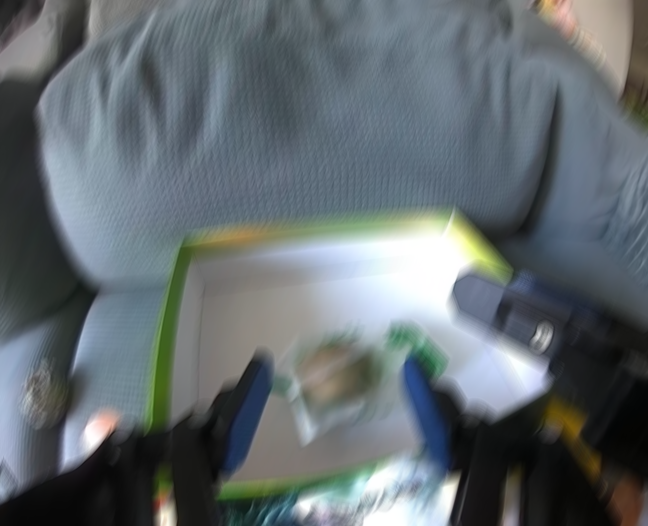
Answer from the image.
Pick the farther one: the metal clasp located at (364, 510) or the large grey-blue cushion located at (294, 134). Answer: The large grey-blue cushion.
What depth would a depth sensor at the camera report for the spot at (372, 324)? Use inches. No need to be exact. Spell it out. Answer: Ten inches.
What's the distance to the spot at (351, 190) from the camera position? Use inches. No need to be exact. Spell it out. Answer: Ten inches.
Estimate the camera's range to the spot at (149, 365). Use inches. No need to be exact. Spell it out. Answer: Eight inches.
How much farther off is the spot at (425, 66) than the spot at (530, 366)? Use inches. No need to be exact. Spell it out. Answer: Two inches.
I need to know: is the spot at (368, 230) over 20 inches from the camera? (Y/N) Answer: N.
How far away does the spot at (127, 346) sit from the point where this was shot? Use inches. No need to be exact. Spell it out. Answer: Nine inches.
